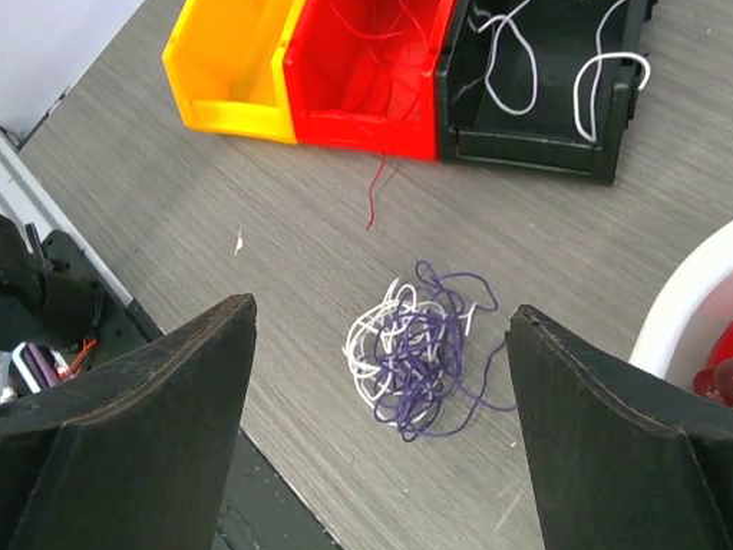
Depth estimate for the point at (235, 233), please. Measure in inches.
19.0 in from the camera.
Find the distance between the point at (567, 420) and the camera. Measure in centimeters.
It's about 10.1 cm away.
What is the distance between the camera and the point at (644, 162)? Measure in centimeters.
It's 36.9 cm away.
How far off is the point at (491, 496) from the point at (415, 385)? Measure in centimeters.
About 8.2 cm, straight-line.
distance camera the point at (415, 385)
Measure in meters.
It's 0.375 m away.
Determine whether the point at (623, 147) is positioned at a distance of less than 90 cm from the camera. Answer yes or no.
yes
